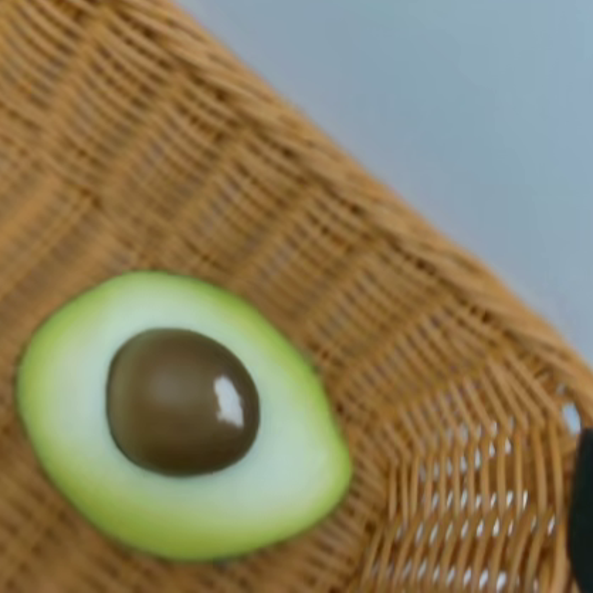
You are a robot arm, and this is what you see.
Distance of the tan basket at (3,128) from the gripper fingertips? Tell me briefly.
Approximately 163 millimetres.

